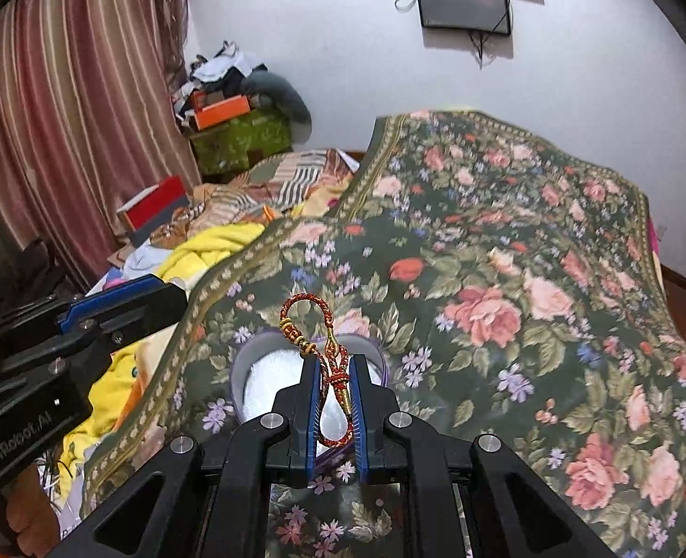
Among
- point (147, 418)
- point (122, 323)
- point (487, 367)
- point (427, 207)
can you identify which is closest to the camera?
point (122, 323)

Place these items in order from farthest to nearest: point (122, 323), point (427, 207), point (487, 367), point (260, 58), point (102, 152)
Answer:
point (260, 58)
point (102, 152)
point (427, 207)
point (487, 367)
point (122, 323)

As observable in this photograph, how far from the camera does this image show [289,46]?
3.950 ft

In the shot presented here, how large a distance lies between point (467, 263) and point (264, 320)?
0.180 meters

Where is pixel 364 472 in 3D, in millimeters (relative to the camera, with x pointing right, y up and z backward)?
(6, -49, -62)

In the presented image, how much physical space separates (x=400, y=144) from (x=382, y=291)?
0.427 m

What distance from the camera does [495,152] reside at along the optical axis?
551 millimetres

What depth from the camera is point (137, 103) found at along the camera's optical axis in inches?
43.24

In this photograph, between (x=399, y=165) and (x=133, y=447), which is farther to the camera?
(x=399, y=165)

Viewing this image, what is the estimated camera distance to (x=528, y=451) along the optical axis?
0.137 meters

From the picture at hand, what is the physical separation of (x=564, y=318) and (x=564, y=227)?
1.147 feet

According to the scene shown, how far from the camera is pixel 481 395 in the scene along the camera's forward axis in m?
0.163

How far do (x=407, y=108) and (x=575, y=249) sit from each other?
122.9cm

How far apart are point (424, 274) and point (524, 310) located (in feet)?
0.293

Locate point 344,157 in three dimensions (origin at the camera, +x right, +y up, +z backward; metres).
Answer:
(0.009, 0.404, -0.911)

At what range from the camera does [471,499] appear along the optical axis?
5.4 centimetres

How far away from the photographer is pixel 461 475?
0.196 ft

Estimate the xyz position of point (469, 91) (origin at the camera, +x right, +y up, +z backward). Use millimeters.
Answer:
(586, 863, -1037)

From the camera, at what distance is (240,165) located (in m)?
1.363

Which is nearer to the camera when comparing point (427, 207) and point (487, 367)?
point (487, 367)

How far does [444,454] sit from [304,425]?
0.132 feet

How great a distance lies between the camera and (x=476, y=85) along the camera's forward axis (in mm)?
997

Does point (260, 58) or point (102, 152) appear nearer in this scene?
point (102, 152)
